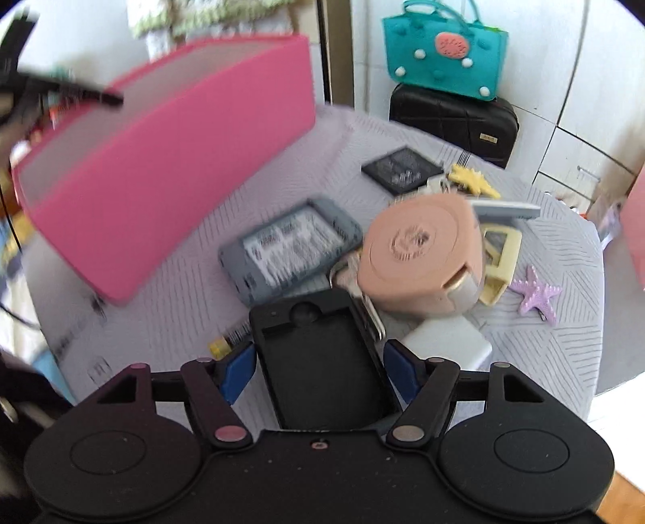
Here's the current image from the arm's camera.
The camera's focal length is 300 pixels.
Can you tell me which is farther away, the counter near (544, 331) or the teal bag?
The teal bag
Can you tell me which is farther away, the black card or the grey case near (290, 250)?
The black card
Can you tell me which is farther away, the yellow clip near (472, 181) or the purple starfish clip near (536, 294)?
The yellow clip
Can you tell me which is farther away, the black suitcase or the round peach case near (419, 258)?
The black suitcase
